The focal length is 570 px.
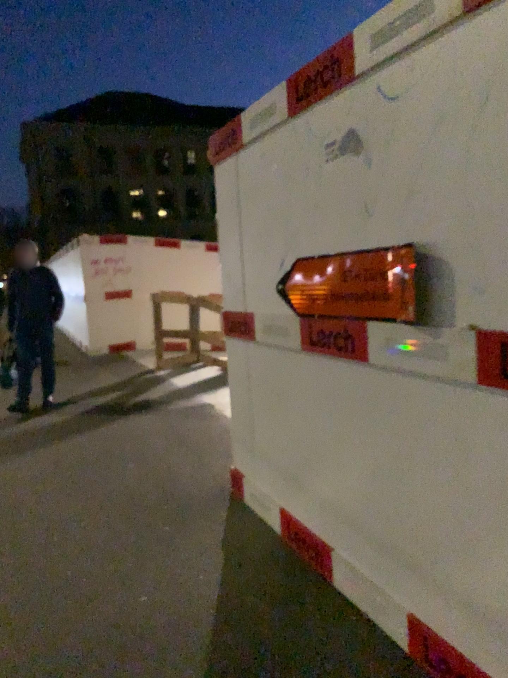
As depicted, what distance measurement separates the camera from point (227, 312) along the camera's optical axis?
3.35 metres

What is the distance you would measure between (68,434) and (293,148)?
3563 millimetres

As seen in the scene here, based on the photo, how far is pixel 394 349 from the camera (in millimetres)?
1887

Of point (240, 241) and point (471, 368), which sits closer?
point (471, 368)

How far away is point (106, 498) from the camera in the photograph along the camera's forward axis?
11.4 ft

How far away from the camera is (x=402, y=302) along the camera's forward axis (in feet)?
5.88

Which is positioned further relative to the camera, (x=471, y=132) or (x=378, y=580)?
(x=378, y=580)

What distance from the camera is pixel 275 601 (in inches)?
90.5

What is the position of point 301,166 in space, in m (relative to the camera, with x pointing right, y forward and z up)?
(0.20, 2.32, 0.67)

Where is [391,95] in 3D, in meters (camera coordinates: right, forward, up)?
(0.43, 1.76, 0.73)

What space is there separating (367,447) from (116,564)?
1.38 metres

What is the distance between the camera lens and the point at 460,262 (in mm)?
1571

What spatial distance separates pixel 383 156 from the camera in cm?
183

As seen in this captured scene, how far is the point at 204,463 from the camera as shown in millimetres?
4004

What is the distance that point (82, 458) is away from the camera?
4.29 m

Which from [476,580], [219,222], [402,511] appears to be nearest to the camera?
[476,580]

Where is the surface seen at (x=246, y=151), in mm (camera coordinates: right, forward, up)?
(-34, 2846, 902)

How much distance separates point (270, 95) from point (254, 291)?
93 cm

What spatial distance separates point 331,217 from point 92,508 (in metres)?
2.26

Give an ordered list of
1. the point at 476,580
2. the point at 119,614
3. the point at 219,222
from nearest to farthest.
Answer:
the point at 476,580, the point at 119,614, the point at 219,222

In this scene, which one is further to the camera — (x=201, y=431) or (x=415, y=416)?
(x=201, y=431)

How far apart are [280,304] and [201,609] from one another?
1.34 m

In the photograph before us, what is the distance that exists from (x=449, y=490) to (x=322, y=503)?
861 millimetres
